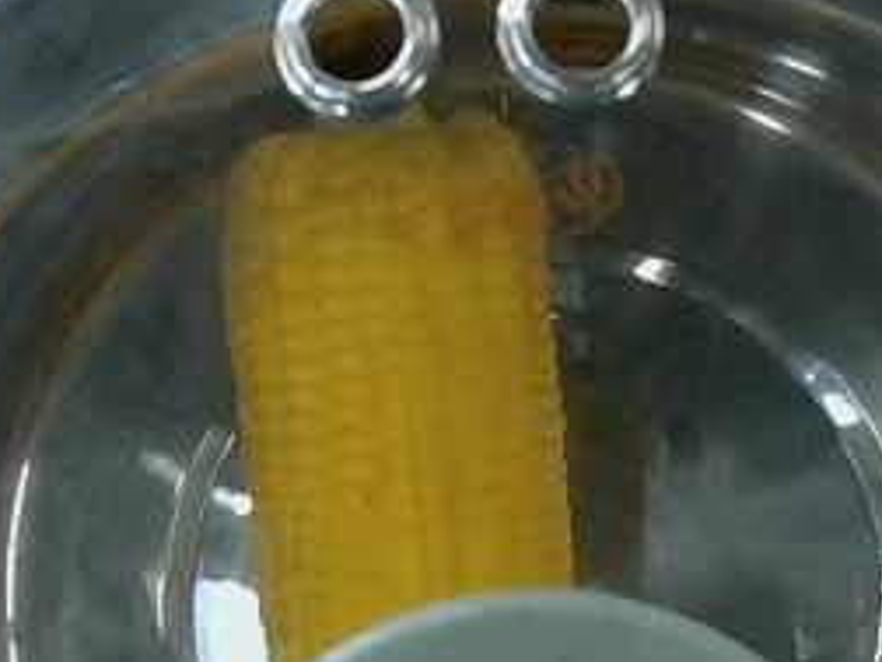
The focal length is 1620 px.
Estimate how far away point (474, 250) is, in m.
0.237
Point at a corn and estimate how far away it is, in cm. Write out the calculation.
Pixel: (386, 246)
Edges: (240, 404), (553, 365)
Size in pixels = sqrt((553 - 240)^2 + (404 - 365)^2) = 315 px
Physical size ≈ 4.8 cm
Distance from the camera = focal length * physical size / size in pixels = 1620 * 4.8 / 315 = 24.7 cm
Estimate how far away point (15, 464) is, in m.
0.252
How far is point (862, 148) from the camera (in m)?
0.244
